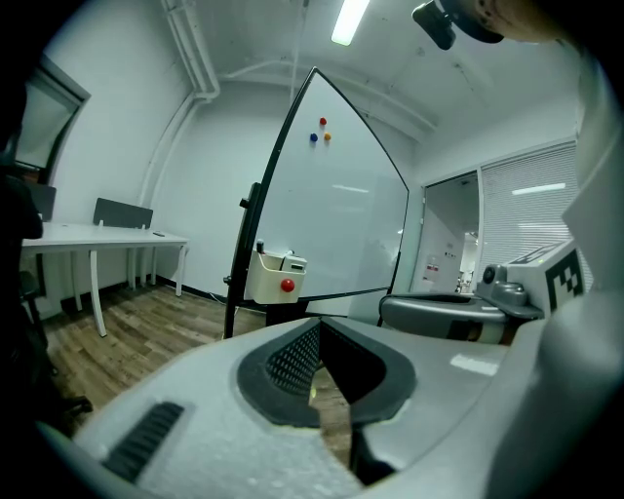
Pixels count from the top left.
I need the actual distance from the box at 269,279 to the spot at 438,222, not the on-screen one.
269.5 centimetres
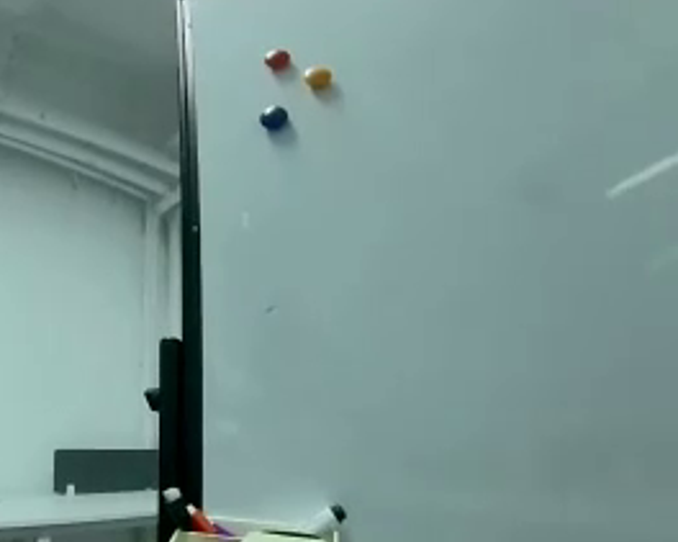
I need the actual distance from the spot at 139,193 to the spot at 214,170, not the on-screen one.
241.6 centimetres
